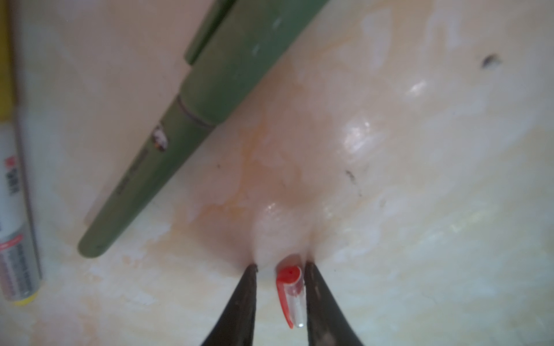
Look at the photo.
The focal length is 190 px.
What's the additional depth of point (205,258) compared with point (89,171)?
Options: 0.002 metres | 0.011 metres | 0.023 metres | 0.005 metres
0.023 metres
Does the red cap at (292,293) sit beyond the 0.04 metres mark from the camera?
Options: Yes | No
Yes
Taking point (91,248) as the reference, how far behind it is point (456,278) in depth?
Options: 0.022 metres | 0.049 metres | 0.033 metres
0.022 metres
